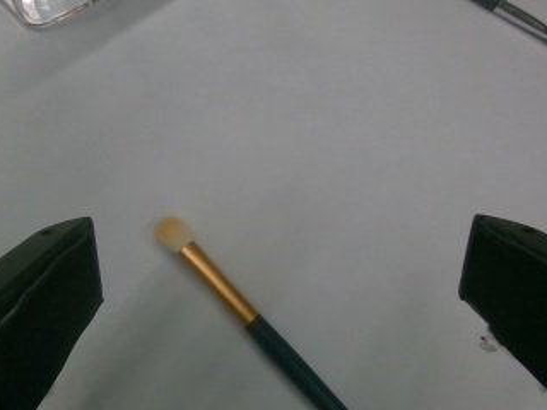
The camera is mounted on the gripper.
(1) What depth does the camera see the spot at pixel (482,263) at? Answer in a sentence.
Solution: The depth is 3.0 in.
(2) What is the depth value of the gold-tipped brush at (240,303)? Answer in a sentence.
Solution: I'd say 5.2 in.
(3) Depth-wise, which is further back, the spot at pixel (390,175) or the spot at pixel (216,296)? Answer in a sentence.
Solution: The spot at pixel (390,175) is further.
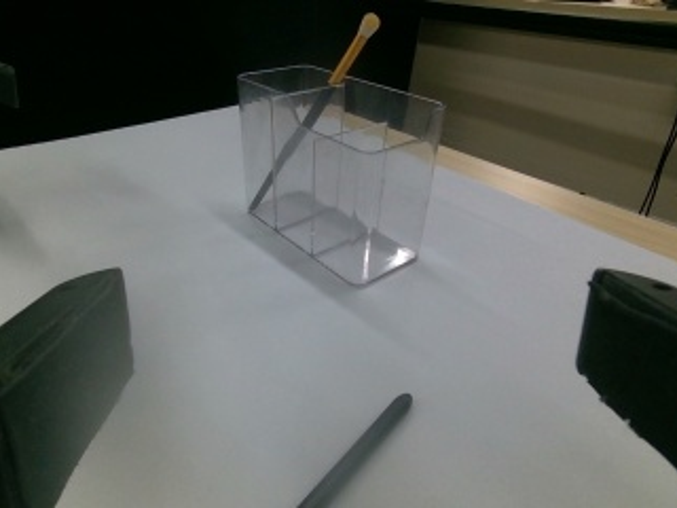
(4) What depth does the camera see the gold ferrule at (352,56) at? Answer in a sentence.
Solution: The depth is 11.5 in.
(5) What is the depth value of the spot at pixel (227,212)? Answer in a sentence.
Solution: I'd say 13.5 in.
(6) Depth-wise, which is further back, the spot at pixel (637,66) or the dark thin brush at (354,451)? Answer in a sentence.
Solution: The spot at pixel (637,66) is further.
